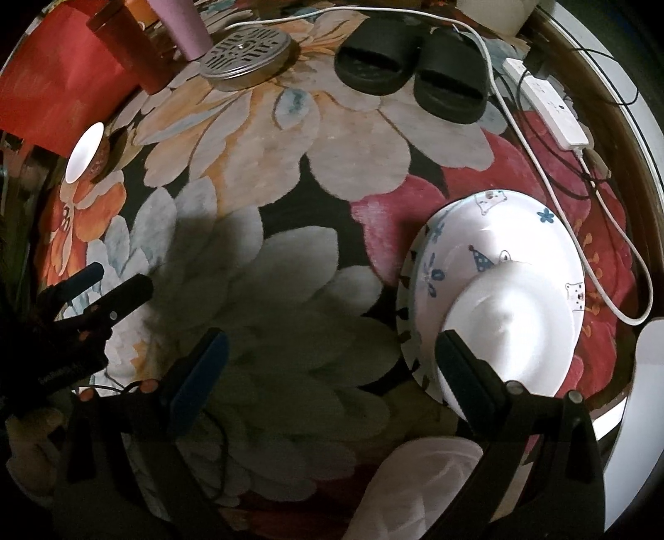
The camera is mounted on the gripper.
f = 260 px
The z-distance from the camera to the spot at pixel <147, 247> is 0.25 meters.
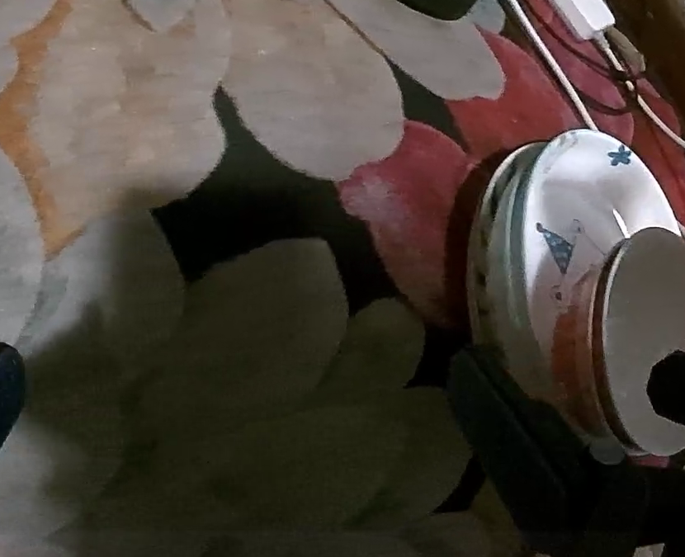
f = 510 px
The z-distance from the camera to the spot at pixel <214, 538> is 0.18 meters.
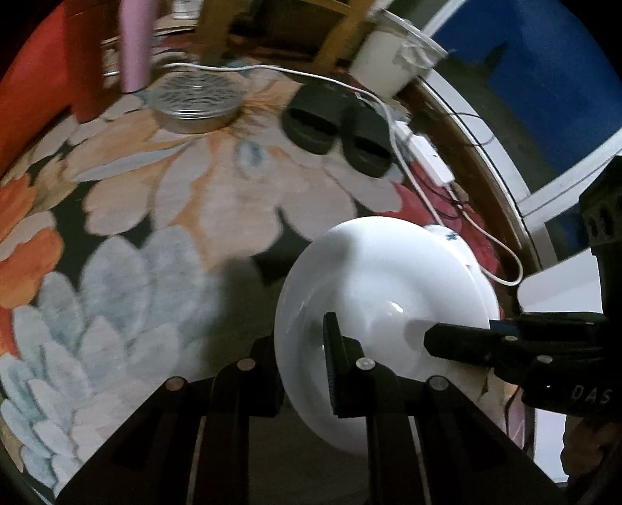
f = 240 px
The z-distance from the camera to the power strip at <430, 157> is 0.46 meters.
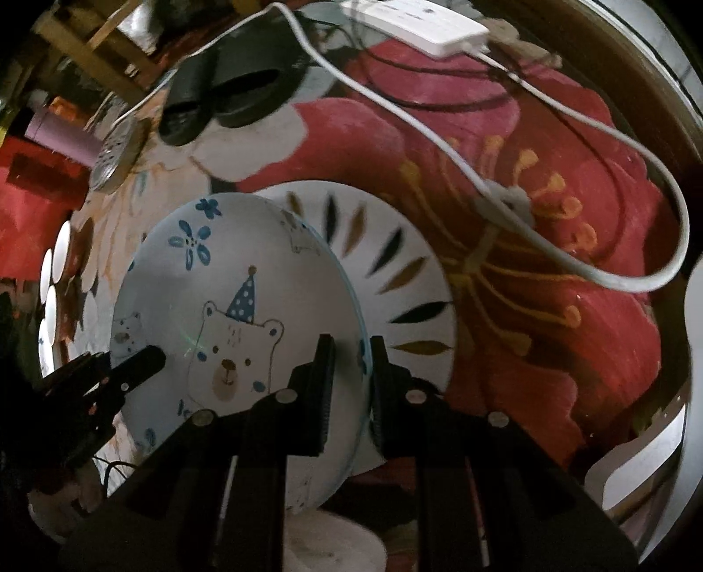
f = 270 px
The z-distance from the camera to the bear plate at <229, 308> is 0.15 meters.
